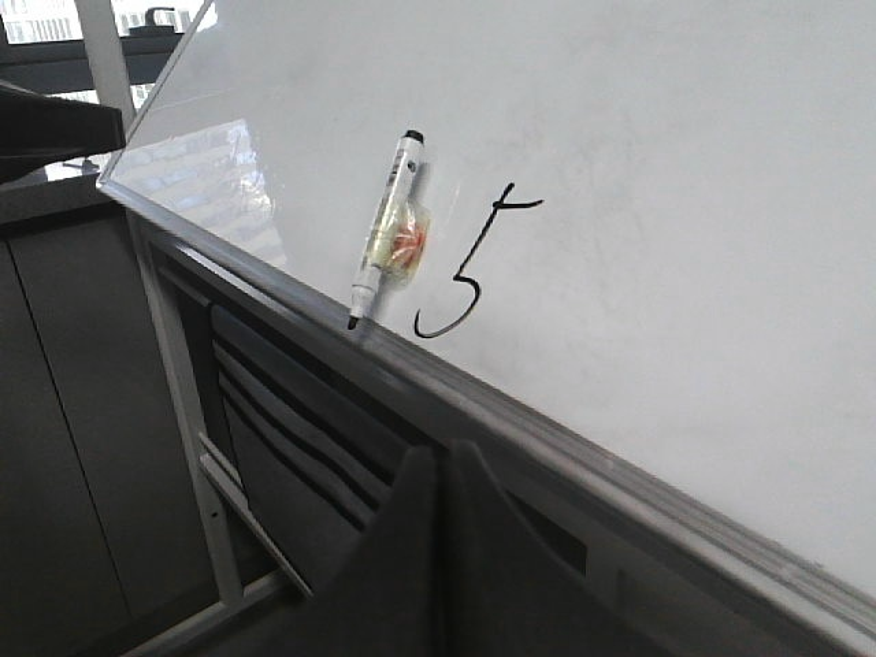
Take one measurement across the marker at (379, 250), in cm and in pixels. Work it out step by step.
Real size: about 12.6 cm
Opposite edges: (355, 326), (417, 132)
Size in pixels = sqrt((417 - 355)^2 + (326 - 132)^2) = 204 px
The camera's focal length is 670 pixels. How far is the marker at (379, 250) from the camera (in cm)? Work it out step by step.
Distance from the camera = focal length * real size / size in pixels = 670 * 12.6 / 204 = 41.4 cm
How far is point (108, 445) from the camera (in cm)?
99.8
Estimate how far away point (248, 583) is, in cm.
122.8
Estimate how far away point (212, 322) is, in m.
0.751
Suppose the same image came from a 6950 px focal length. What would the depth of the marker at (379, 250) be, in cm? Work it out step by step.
Distance from the camera = focal length * real size / size in pixels = 6950 * 12.6 / 204 = 429.3 cm
